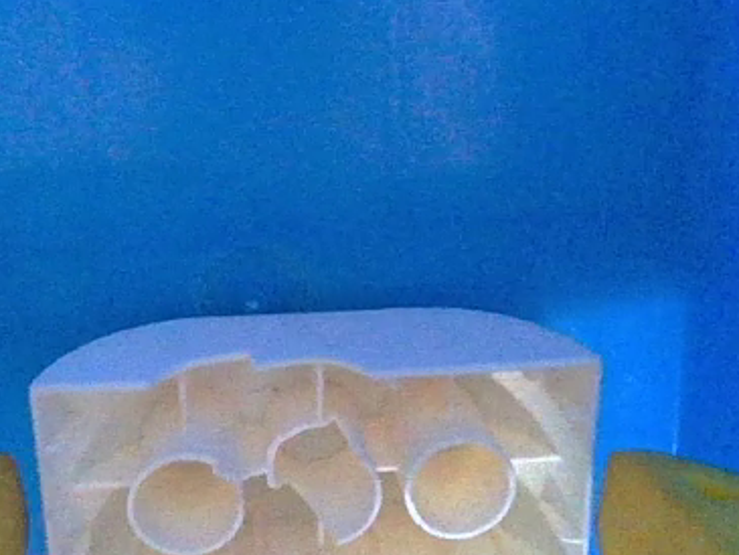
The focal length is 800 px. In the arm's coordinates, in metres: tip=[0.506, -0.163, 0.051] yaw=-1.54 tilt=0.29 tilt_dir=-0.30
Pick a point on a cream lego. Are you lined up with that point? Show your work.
Cream lego: pixel (316, 487)
Where the gripper would land: (311, 496)
Gap right in the picture ~ 0.001 m
Gap up in the picture ~ 0.001 m
Picture right, in the arm's axes = (cos(yaw), sin(yaw)) = (cos(-1.54), sin(-1.54)) = (0.031, -1.000)
Picture up, in the arm's axes = (-sin(yaw), cos(yaw)) = (1.000, 0.031)
Move = gap right * picture right + gap up * picture up = 0.001 * (0.031, -1.000) + 0.001 * (1.000, 0.031) = (0.001, -0.001) m
Target = tip + move = (0.506, -0.163) + (0.001, -0.001) = (0.507, -0.164) m
Distance to move = sqrt(0.001**2 + (-0.001)**2) = 0.001 m
Lined up (within 0.02 m)? 0.001 < 0.02, so yes
